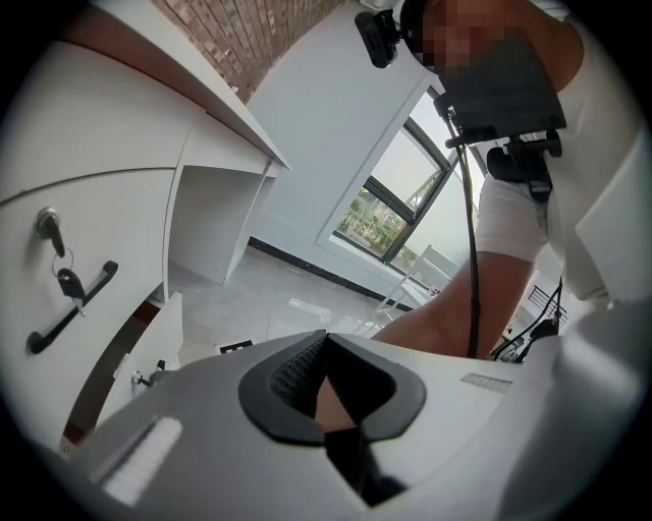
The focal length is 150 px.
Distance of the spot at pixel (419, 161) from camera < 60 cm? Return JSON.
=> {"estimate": false}
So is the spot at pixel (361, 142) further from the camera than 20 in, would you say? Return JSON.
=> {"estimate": true}
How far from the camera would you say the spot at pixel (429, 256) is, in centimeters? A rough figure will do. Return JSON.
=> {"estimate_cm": 112}
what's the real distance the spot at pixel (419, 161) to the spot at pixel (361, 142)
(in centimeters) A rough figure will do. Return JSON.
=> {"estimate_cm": 97}
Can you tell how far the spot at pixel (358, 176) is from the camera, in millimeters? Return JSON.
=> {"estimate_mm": 1194}
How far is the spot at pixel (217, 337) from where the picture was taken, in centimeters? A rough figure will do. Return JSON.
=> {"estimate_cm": 56}
